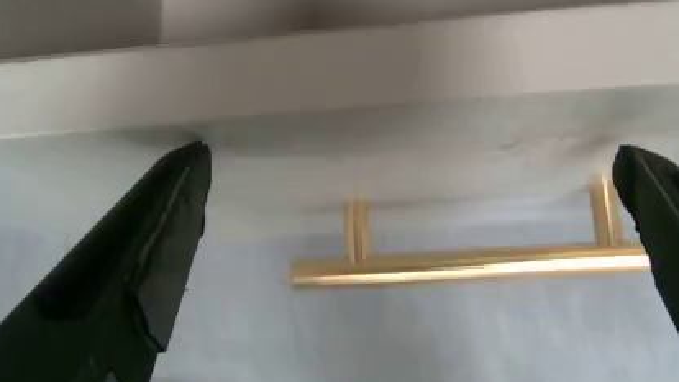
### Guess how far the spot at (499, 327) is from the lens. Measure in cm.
It's roughly 26.7 cm from the lens.

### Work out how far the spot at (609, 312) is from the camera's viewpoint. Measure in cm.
25.8 cm, roughly.

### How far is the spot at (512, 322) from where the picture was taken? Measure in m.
It's 0.266 m away.

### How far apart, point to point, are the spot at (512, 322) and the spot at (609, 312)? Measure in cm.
That's roughly 4.8 cm.

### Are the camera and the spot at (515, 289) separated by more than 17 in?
Nope.

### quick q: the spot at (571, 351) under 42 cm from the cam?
Yep.

